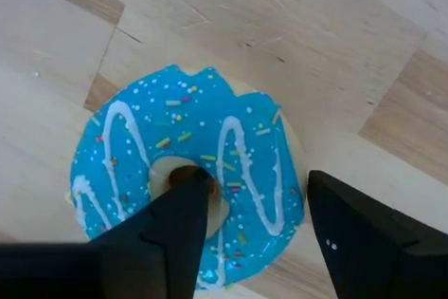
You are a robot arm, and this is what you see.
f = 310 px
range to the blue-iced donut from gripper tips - 4 cm
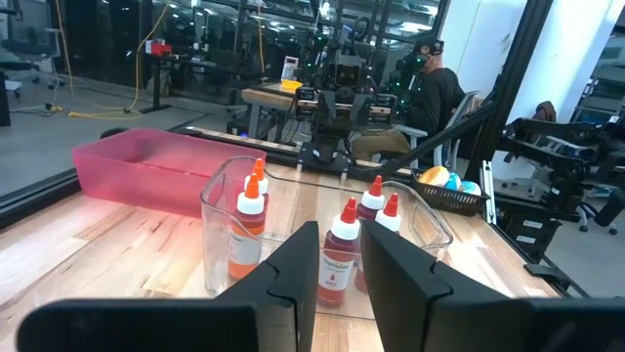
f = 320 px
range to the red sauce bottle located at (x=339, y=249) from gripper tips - 21 cm
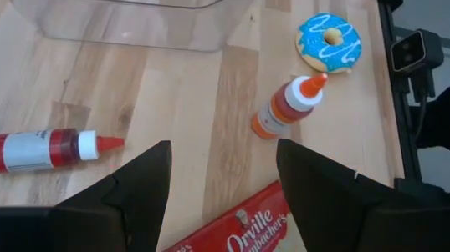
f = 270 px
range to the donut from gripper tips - 30 cm
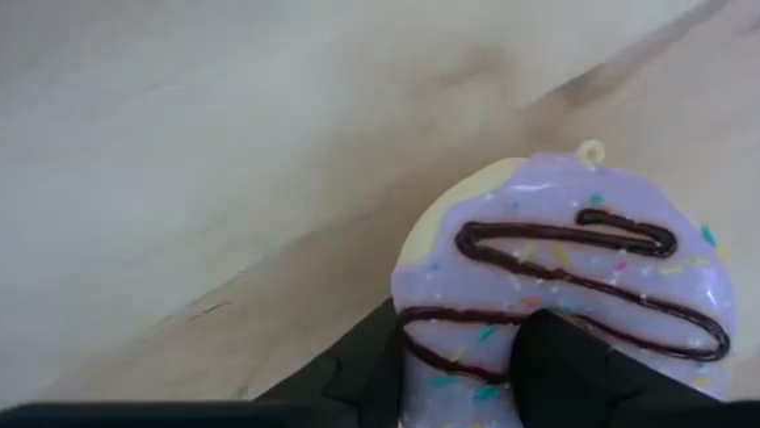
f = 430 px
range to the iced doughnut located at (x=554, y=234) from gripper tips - 4 cm
